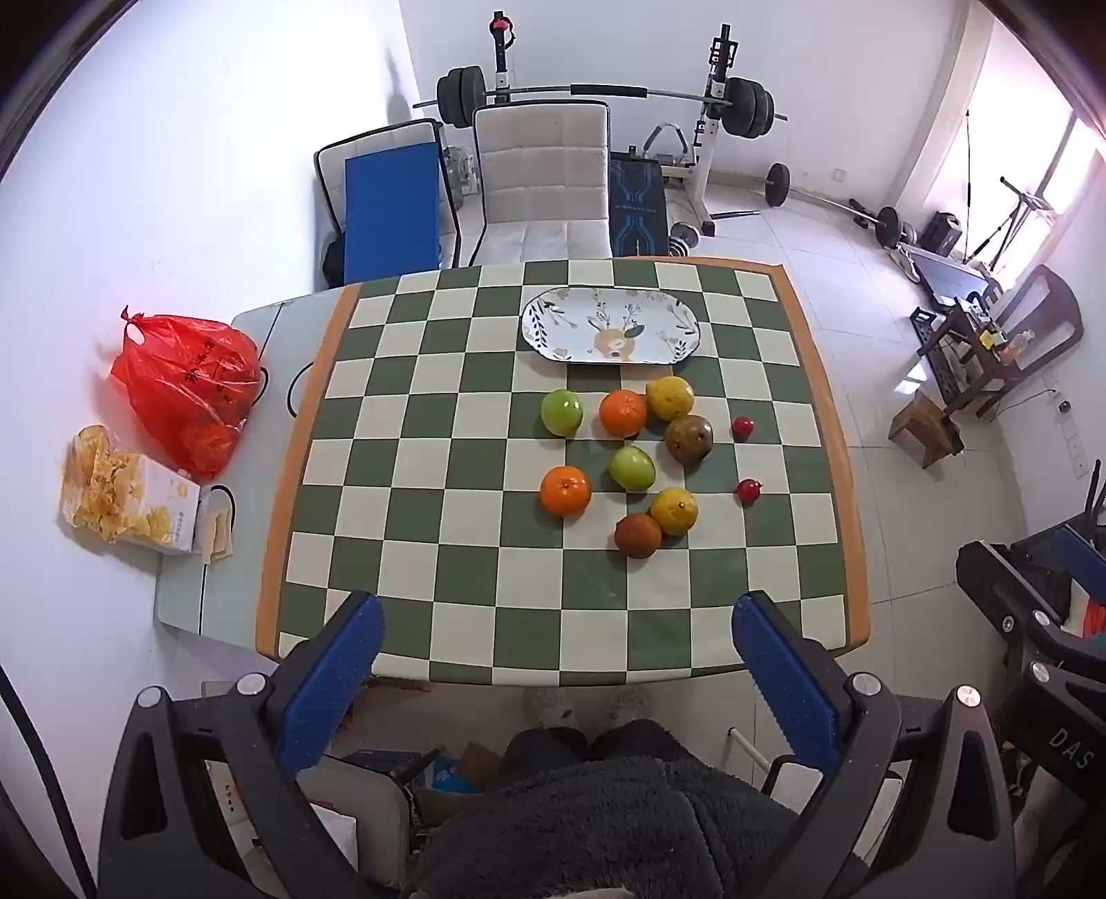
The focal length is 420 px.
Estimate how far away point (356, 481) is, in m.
0.558
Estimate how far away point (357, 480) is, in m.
0.559
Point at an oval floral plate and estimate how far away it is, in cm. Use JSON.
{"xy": [623, 326], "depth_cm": 63.8}
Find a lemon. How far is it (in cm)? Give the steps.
Pixel: (670, 397)
Edge pixels: (661, 377), (678, 416)
Span in the image = sqrt((678 - 661)^2 + (416 - 377)^2) = 43 px
True span ≈ 5.6 cm
Depth = focal length * true span / span in the image = 420 * 5.6 / 43 = 54.7 cm
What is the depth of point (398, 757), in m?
0.907
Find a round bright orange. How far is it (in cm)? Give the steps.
Pixel: (566, 488)
Edge pixels: (540, 497), (589, 483)
Span in the image = sqrt((589 - 540)^2 + (497 - 483)^2) = 51 px
True span ≈ 6.2 cm
Depth = focal length * true span / span in the image = 420 * 6.2 / 51 = 51.1 cm
